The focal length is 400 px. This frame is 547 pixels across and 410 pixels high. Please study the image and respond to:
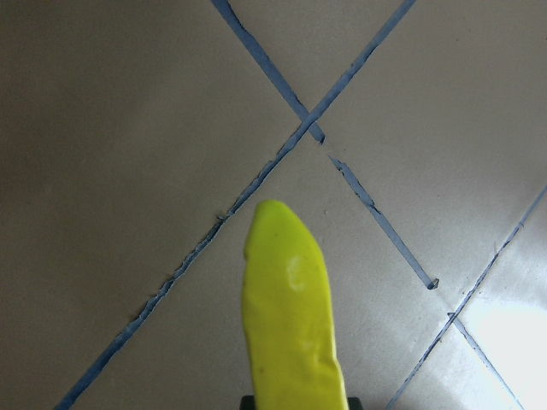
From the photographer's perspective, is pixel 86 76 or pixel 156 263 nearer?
pixel 86 76

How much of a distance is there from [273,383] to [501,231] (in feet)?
1.792

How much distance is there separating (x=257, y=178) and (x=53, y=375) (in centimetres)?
21.1

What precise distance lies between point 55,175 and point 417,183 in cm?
35.2

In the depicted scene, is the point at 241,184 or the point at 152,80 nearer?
the point at 152,80

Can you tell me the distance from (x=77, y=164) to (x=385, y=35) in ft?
0.916

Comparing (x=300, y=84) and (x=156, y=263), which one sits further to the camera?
(x=300, y=84)

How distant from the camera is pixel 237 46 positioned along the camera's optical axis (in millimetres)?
289

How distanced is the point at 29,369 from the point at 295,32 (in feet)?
1.031

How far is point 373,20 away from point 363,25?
13 millimetres

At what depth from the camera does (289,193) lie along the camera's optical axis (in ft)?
1.152

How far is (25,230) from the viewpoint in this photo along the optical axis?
0.824 ft

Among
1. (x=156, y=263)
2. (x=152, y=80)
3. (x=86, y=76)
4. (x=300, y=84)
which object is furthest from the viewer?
(x=300, y=84)

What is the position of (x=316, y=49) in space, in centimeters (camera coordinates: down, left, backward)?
(-12.9, -3.5, -32.4)

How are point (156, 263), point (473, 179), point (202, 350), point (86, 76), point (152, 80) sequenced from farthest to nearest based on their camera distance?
1. point (473, 179)
2. point (202, 350)
3. point (156, 263)
4. point (152, 80)
5. point (86, 76)

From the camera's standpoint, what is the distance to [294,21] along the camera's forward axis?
30.6 centimetres

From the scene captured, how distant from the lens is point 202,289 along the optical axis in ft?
1.094

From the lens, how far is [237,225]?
0.332 meters

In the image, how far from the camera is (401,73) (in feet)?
1.245

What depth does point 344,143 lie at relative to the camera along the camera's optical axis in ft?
1.208

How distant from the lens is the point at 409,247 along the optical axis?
0.465m

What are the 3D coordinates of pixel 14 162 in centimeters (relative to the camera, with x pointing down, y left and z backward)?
(-2.7, 15.6, -23.8)

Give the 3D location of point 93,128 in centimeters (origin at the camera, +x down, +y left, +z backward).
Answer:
(-5.1, 11.6, -25.5)
